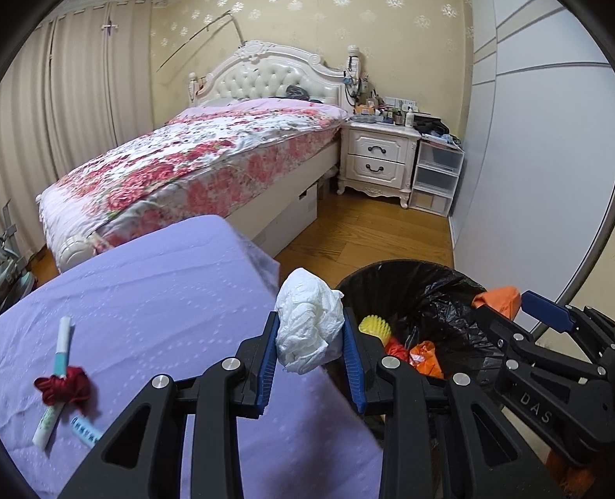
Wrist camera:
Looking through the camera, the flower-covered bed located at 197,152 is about 63 cm away.
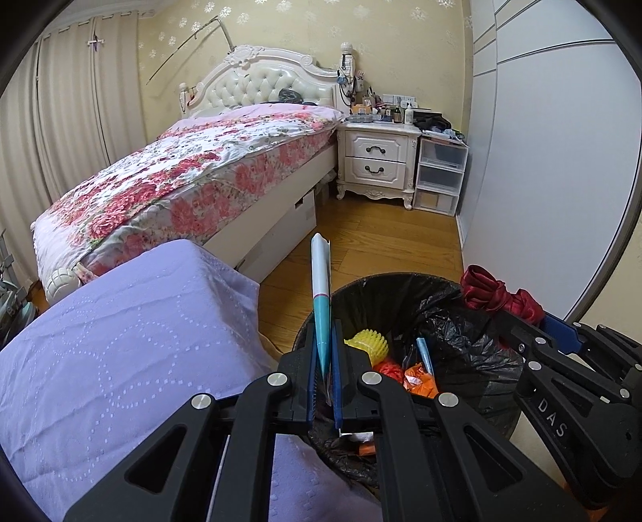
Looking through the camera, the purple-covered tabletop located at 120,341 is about 17 cm away.
